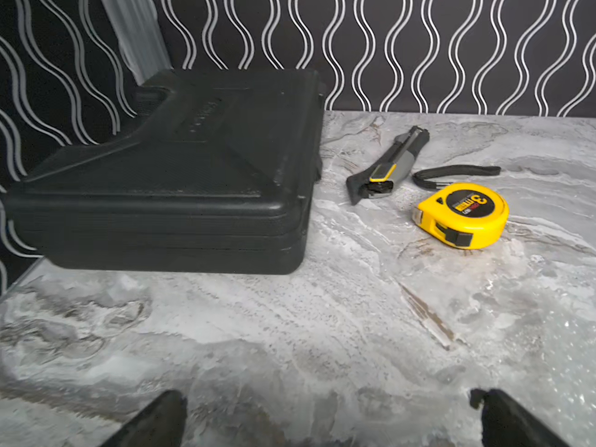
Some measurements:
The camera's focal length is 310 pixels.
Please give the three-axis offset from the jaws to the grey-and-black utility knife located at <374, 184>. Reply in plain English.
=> Roughly 0.034 m to the right, 0.004 m up and 0.206 m forward.
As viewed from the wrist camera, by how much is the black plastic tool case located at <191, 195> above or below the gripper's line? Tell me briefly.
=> Roughly 0.022 m up.
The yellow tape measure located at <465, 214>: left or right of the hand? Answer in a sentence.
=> I'd say right.
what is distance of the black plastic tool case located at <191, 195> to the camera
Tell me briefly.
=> Maybe 0.196 m.
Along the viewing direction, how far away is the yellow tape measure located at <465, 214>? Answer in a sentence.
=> It's about 0.230 m away.
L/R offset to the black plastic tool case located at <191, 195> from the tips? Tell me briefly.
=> Roughly 0.093 m to the left.
